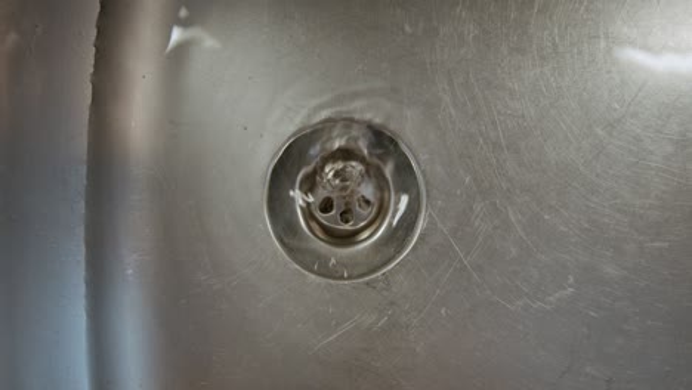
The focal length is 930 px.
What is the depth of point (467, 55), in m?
0.413
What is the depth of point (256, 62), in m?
0.428
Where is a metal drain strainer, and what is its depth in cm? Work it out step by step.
Pixel: (345, 200)
Opposite edges: (321, 121), (368, 276)
Apparent size = sqrt((368 - 321)**2 + (276 - 121)**2) = 162 px
True size ~ 7.5 cm
Depth = focal length * true size / apparent size = 930 * 7.5 / 162 = 43.1 cm
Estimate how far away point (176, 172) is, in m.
0.434
